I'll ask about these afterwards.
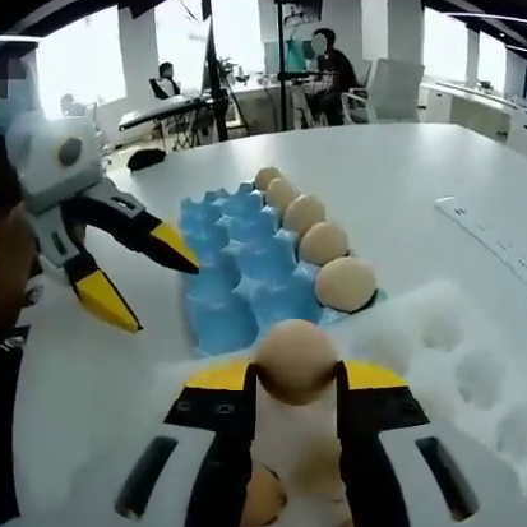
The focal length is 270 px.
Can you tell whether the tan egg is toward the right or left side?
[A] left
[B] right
B
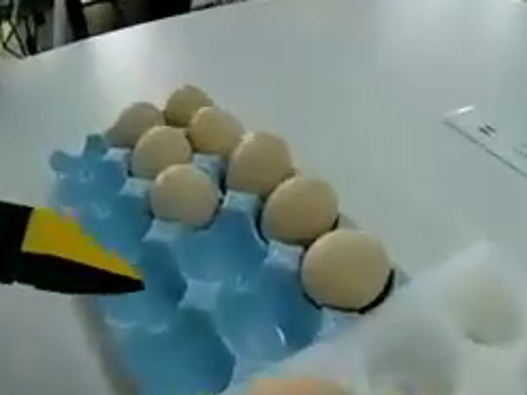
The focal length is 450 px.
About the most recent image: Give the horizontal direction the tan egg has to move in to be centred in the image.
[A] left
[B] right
B
